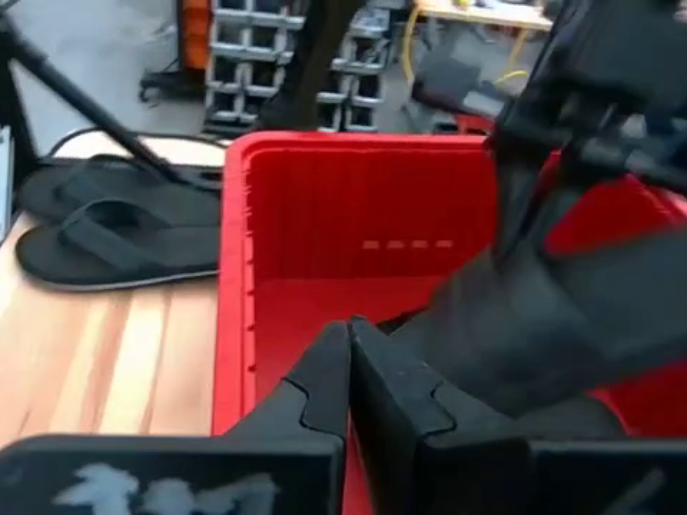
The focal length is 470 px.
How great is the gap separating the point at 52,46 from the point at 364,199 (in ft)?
10.657

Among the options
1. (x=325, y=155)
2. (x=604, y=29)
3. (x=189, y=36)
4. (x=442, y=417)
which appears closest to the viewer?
(x=442, y=417)

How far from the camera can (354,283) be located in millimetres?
605

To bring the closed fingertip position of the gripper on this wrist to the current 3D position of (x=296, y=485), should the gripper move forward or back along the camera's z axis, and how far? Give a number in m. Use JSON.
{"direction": "back", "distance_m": 0.075}

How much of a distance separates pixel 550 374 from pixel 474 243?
1.089 feet

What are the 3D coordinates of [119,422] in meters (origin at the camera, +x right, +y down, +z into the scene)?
(-0.218, 0.161, 0.427)

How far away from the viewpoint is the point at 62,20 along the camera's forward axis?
10.291 feet

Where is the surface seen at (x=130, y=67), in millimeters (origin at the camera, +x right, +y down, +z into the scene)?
(-1327, -1184, 2755)

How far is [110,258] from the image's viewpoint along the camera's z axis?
52.0 cm

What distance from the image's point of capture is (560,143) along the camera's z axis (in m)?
0.271

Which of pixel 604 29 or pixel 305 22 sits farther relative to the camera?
pixel 305 22

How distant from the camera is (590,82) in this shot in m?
0.235

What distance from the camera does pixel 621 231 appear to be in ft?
1.682

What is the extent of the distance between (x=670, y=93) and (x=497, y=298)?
13.4cm

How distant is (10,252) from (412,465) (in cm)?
65.6

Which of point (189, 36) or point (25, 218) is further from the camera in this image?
point (189, 36)

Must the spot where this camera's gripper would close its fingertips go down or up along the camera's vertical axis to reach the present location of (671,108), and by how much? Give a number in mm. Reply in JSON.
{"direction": "up", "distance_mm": 89}

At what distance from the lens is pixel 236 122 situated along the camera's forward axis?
2.269 metres

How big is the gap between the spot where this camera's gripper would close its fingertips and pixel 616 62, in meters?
0.204

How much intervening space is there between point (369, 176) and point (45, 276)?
15.77 inches

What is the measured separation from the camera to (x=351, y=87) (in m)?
2.241

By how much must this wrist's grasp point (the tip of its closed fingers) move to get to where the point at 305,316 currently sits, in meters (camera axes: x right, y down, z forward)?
(-0.047, 0.053, 0.445)

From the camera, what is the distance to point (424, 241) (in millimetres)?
588

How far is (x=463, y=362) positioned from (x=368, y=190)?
0.263m

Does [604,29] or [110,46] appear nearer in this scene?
[604,29]

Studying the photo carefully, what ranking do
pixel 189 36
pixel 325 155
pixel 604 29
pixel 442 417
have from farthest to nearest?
1. pixel 189 36
2. pixel 325 155
3. pixel 604 29
4. pixel 442 417

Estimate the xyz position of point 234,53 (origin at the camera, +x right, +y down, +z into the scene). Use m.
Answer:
(-0.506, -0.937, 2.079)
